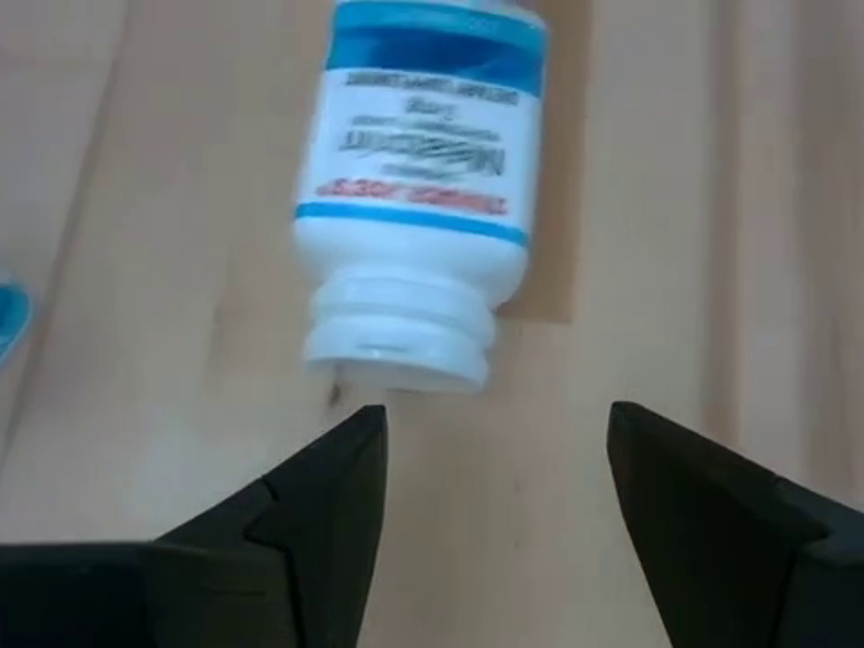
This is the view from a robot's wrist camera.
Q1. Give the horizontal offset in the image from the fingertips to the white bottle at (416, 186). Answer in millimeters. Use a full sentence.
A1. Compared with the fingertips, the white bottle at (416, 186) sits off to the side by 16 millimeters to the left.

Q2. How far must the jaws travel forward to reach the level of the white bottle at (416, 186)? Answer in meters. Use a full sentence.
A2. Along the tool axis, the white bottle at (416, 186) sits beyond the tool tip by 0.02 meters.

